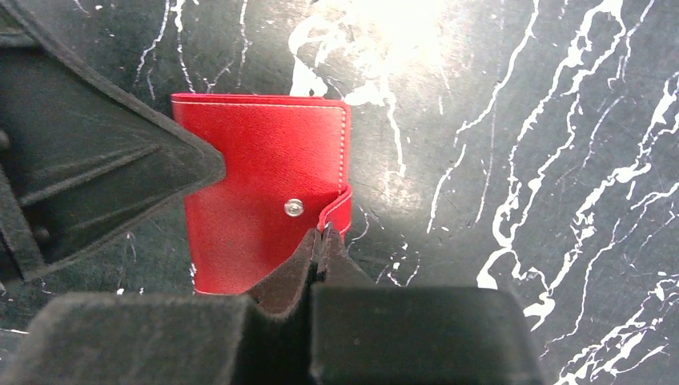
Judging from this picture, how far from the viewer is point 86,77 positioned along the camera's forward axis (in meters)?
0.10

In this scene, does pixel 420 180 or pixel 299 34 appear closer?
pixel 299 34

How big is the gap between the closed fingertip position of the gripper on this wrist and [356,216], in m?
0.05

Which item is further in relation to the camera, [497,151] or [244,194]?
[497,151]

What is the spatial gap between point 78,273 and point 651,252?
0.35m

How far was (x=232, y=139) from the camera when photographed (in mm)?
158

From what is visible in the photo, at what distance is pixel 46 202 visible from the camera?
0.10 meters

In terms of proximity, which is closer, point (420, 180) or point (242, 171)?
point (242, 171)

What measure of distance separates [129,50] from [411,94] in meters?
0.13

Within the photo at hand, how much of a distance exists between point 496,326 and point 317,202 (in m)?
0.14

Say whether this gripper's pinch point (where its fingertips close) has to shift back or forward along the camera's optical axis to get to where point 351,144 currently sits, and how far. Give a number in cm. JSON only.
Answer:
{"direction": "forward", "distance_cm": 3.2}

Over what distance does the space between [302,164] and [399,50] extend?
7.3 centimetres

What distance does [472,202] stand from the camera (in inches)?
7.88

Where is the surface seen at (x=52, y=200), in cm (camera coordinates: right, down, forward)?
(-8.9, 0.1, 10.6)

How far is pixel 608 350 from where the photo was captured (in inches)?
10.00

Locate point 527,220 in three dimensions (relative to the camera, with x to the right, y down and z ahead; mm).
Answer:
(113, 15, 208)

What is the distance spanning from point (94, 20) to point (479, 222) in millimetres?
218

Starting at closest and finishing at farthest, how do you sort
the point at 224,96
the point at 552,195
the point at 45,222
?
the point at 45,222 < the point at 224,96 < the point at 552,195

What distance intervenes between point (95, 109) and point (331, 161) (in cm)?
9.2

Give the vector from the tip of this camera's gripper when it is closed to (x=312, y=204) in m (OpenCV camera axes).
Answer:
(-0.006, -0.014, 0.021)

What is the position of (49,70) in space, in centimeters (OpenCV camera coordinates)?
(-8.2, -3.5, 9.6)

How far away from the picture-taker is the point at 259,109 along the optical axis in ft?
0.51

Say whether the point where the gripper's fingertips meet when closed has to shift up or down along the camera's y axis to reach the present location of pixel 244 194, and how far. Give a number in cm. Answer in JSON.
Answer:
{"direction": "up", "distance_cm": 1.8}

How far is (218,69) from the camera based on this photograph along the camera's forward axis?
0.16 meters

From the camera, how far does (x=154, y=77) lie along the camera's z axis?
6.33 inches

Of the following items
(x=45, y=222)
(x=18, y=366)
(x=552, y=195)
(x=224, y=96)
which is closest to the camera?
(x=18, y=366)

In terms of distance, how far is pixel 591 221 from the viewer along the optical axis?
0.700 feet
